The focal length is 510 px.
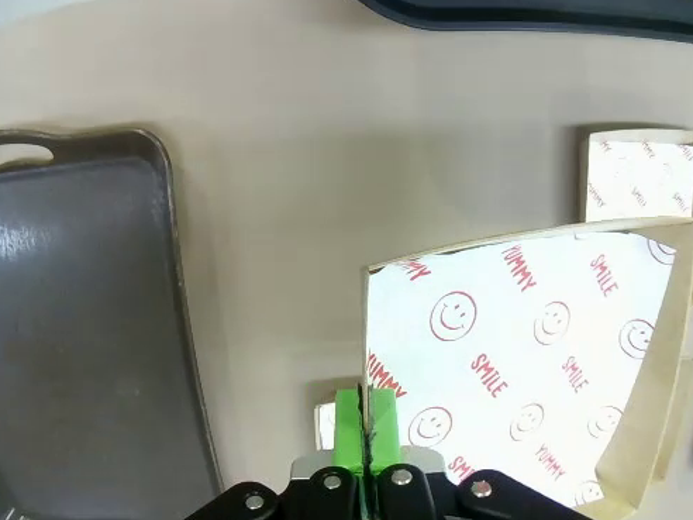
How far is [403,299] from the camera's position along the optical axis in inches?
6.21

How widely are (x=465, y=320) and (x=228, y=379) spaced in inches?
11.00

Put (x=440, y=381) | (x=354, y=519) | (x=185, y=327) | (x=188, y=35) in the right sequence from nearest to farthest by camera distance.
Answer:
(x=354, y=519) → (x=440, y=381) → (x=188, y=35) → (x=185, y=327)

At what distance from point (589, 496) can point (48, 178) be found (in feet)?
1.353

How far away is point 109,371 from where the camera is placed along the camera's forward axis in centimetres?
38.3

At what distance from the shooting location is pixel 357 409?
13.4 centimetres

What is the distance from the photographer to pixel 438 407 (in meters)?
0.170

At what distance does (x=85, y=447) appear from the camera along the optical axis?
1.316ft

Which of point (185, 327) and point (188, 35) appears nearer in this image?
point (188, 35)

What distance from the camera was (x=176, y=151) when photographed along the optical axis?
1.152 ft

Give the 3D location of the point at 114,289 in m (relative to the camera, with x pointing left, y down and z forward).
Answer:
(0.180, 0.023, 0.369)

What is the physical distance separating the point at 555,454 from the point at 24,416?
1.443 feet

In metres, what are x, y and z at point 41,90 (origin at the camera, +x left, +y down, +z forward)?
(0.238, -0.130, 0.333)

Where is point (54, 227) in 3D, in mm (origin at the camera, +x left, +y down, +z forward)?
(230, -25, 356)

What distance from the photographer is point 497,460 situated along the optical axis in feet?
0.602

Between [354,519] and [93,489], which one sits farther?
[93,489]

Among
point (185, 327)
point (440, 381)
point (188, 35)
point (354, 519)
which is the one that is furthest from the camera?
point (185, 327)

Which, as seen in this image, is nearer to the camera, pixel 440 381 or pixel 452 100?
pixel 440 381

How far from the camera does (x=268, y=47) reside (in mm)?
338

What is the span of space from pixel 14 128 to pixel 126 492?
0.332 metres

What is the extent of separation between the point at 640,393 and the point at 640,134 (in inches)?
9.70

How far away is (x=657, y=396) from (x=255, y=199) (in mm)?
285

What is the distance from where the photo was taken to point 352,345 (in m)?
0.394
